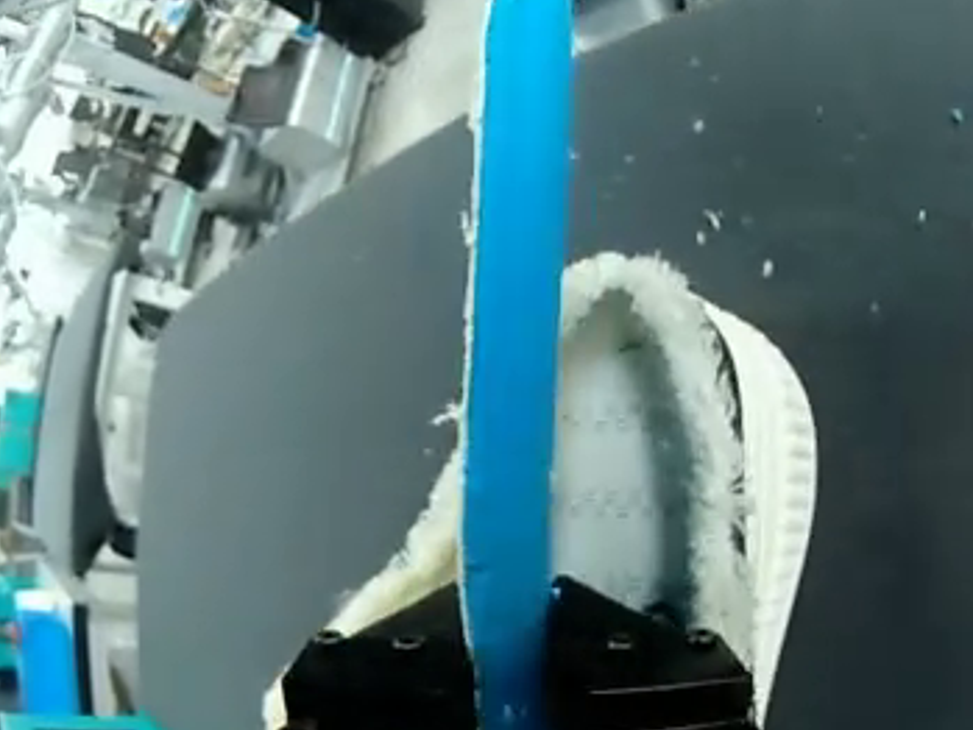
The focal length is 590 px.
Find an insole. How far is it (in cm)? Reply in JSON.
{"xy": [519, 249], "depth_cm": 8.8}
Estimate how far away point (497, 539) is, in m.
0.089
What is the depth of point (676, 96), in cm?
19.1
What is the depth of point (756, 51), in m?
0.172
